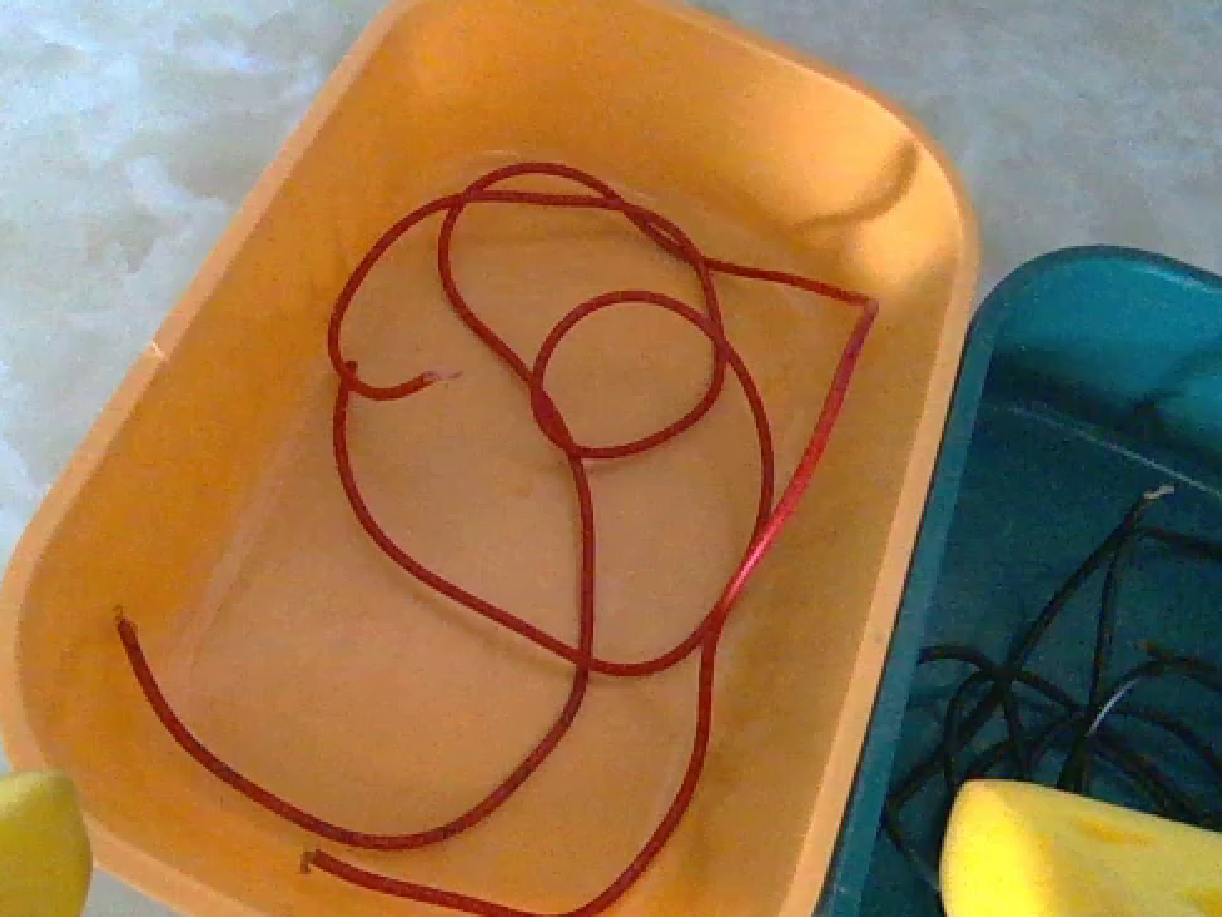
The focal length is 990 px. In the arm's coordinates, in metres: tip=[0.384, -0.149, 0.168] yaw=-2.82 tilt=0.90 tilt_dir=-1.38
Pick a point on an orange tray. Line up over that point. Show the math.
Orange tray: pixel (224, 362)
Spot straight below the gripper: (406, 880)
Gap right in the image ≈ -0.050 m
Gap up in the image ≈ 0.108 m
Image right, in the arm's axes = (cos(yaw), sin(yaw)) = (cos(-2.82), sin(-2.82)) = (-0.949, -0.316)
Image up, in the arm's axes = (-sin(yaw), cos(yaw)) = (0.316, -0.949)
Move = gap right × image right + gap up × image up = -0.050 × (-0.949, -0.316) + 0.108 × (0.316, -0.949) = (0.082, -0.087) m
Target = tip + move = (0.384, -0.149) + (0.082, -0.087) = (0.466, -0.236) m
Length of the move = √(0.082² + (-0.087)²) = 0.120 m
Lined up before moving (within 0.02 m)? 0.120 ≥ 0.02, so no
